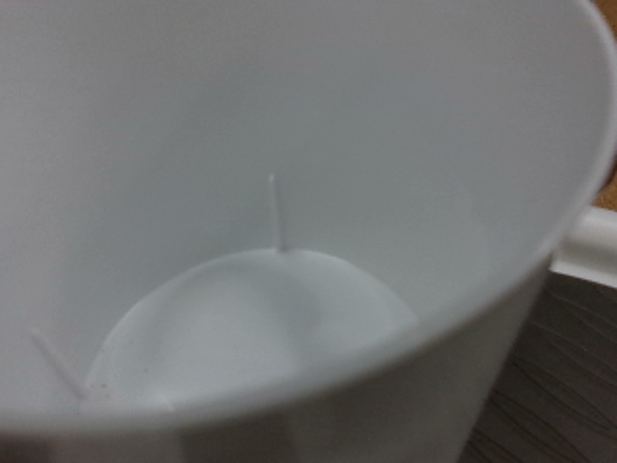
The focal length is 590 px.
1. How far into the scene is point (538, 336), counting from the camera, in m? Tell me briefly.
Close to 0.126 m.
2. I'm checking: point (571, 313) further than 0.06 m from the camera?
yes
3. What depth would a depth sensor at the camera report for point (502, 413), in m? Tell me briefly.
Somewhere near 0.114 m.
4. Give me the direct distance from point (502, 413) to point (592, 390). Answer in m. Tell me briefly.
Somewhere around 0.019 m.
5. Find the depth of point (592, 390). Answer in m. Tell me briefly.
Approximately 0.117 m.
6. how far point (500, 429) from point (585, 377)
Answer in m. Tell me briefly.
approx 0.022 m
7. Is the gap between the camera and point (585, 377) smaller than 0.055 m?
no
